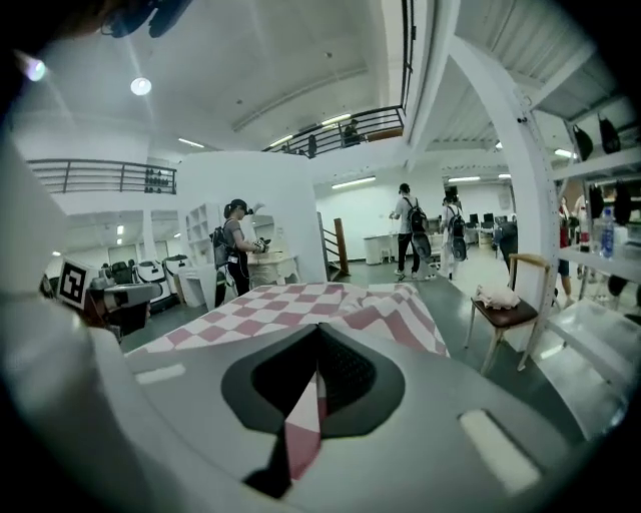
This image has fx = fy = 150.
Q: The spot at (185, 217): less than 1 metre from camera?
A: no
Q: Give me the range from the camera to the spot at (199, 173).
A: 2.53 metres
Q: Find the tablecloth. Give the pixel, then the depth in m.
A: (289, 302), 0.52 metres
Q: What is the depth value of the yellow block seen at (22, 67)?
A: I can't tell, because I don't see any yellow block.
